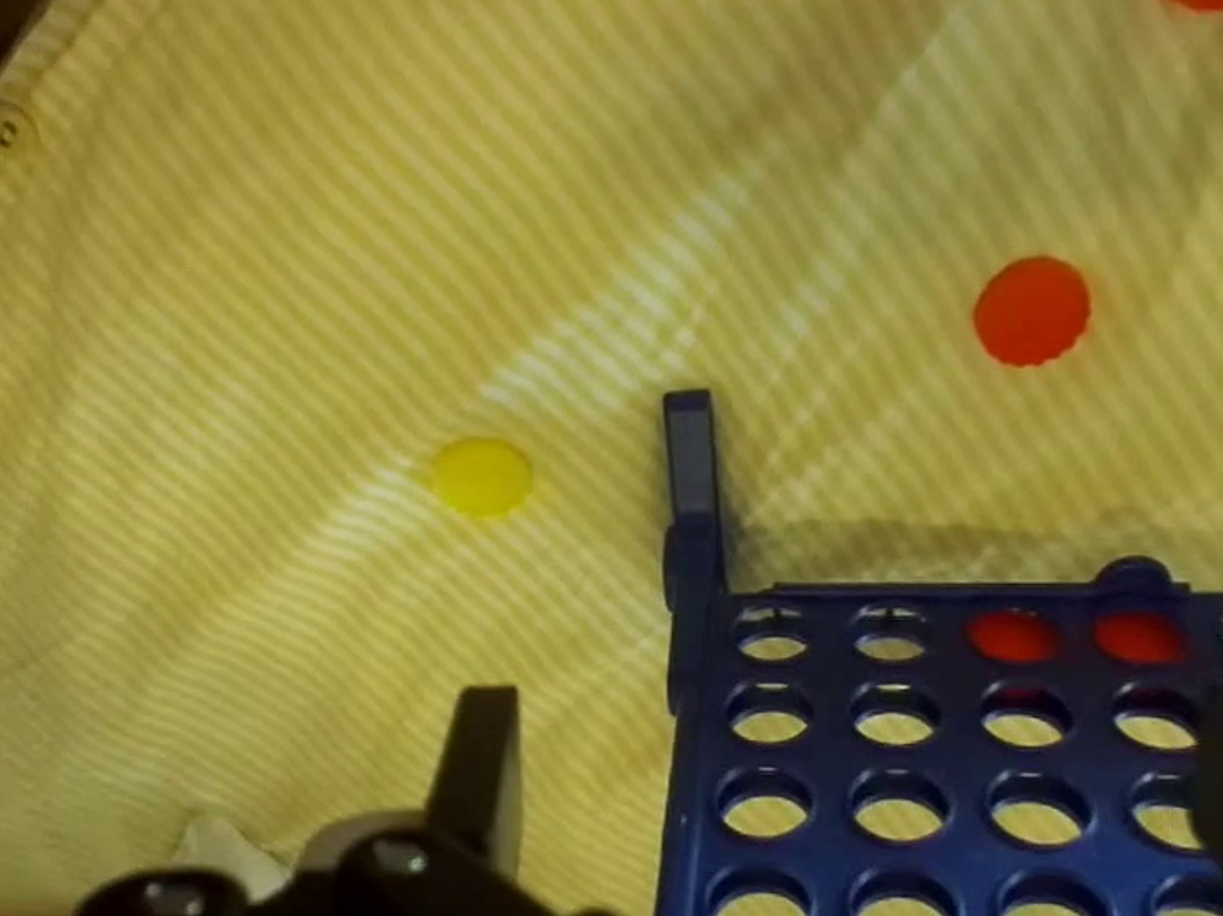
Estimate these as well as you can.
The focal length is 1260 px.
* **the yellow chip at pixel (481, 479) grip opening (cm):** 3.3
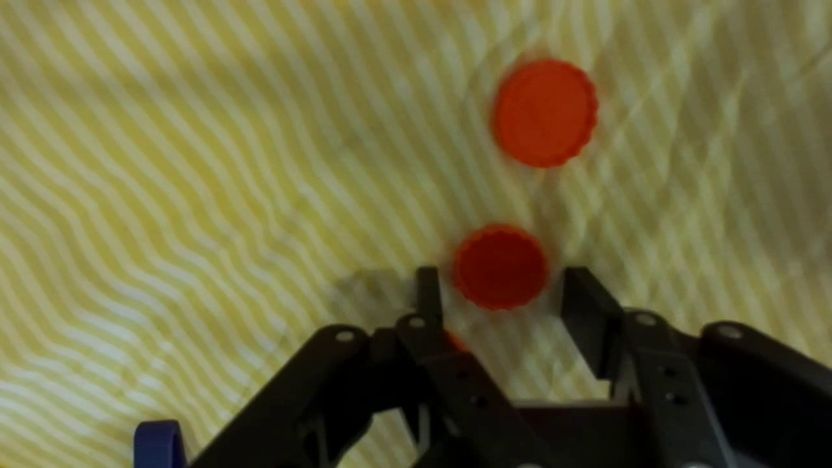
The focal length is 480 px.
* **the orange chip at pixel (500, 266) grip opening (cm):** 2.9
